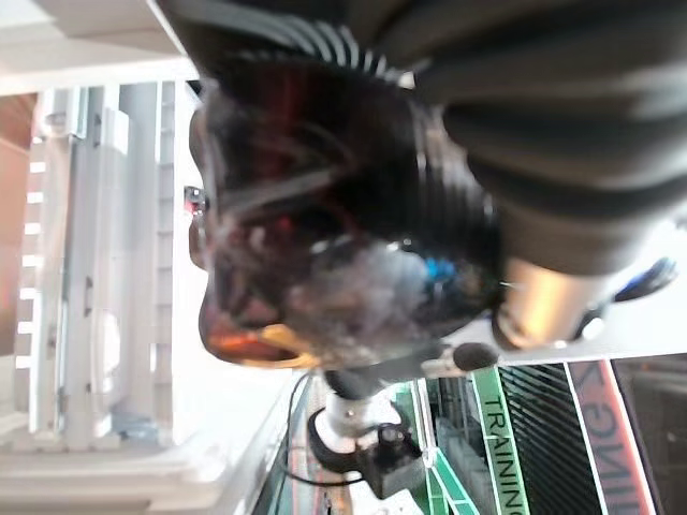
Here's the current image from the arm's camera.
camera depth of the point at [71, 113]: 30 cm
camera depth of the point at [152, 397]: 27 cm
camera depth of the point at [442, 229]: 10 cm
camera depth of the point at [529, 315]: 9 cm
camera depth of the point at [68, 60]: 20 cm
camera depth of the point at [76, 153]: 30 cm
